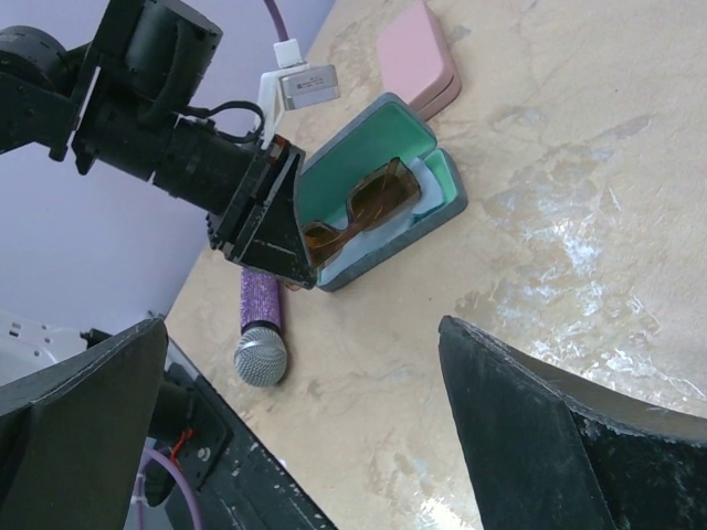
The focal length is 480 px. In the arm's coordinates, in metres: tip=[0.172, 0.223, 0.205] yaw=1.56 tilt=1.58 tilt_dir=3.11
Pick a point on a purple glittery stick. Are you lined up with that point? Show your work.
Purple glittery stick: pixel (263, 314)
Where the gripper would land, going straight down: (578, 501)
Gap right in the picture ≈ -0.207 m
Gap up in the picture ≈ 0.223 m
Picture right, in the arm's axes = (cos(yaw), sin(yaw)) = (cos(1.56), sin(1.56)) = (0.011, 1.000)
Picture up, in the arm's axes = (-sin(yaw), cos(yaw)) = (-1.000, 0.011)
Move = gap right × picture right + gap up × picture up = -0.207 × (0.011, 1.000) + 0.223 × (-1.000, 0.011) = (-0.225, -0.205) m
New position = tip + move = (0.172, 0.223) + (-0.225, -0.205) = (-0.053, 0.018) m
Length of the move = √((-0.225)² + (-0.205)²) = 0.304 m
Lined up (within 0.02 m)? 0.304 ≥ 0.02, so no
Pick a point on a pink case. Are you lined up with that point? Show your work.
Pink case: pixel (415, 61)
Where the gripper would land, going straight down: (578, 501)
Gap right in the picture ≈ 0.030 m (as if seen from straight overhead; perspective puts the point's pixel left of the landing spot)
Gap up in the picture ≈ 0.396 m
Picture right, in the arm's axes = (cos(yaw), sin(yaw)) = (cos(1.56), sin(1.56)) = (0.011, 1.000)
Picture up, in the arm's axes = (-sin(yaw), cos(yaw)) = (-1.000, 0.011)
Move = gap right × picture right + gap up × picture up = 0.030 × (0.011, 1.000) + 0.396 × (-1.000, 0.011) = (-0.396, 0.034) m
New position = tip + move = (0.172, 0.223) + (-0.396, 0.034) = (-0.224, 0.257) m
Length of the move = √((-0.396)² + 0.034²) = 0.397 m
Lined up (within 0.02 m)? 0.397 ≥ 0.02, so no
